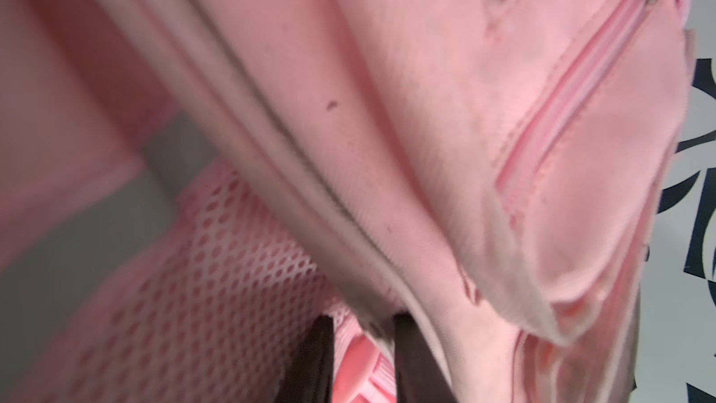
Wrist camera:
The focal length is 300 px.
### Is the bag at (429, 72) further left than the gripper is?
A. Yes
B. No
B

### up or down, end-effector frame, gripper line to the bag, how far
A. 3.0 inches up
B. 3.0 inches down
A

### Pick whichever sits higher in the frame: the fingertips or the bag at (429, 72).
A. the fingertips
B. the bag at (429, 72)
B

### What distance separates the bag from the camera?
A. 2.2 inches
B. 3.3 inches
A

